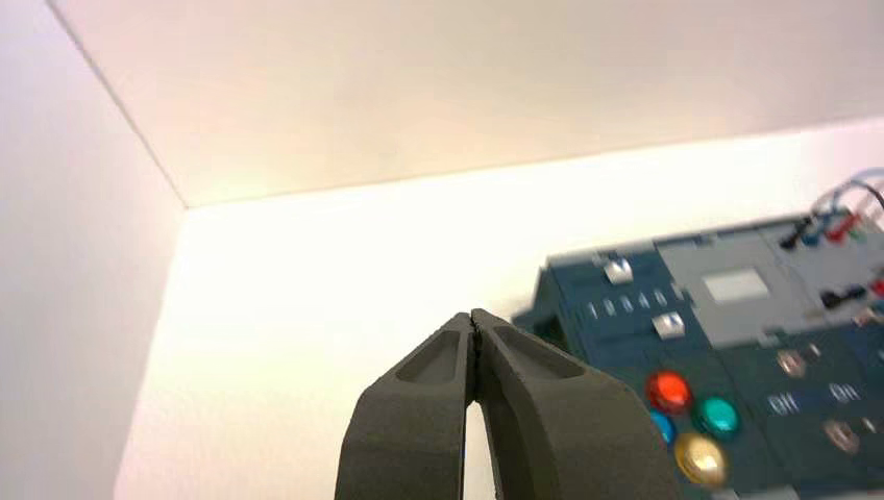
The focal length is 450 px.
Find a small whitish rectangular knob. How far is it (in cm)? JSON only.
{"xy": [667, 322], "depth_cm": 35.0}
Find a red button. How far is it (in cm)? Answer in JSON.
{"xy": [667, 391], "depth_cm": 32.3}
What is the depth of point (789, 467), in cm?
29.8
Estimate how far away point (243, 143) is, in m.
0.51
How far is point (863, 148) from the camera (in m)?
0.60
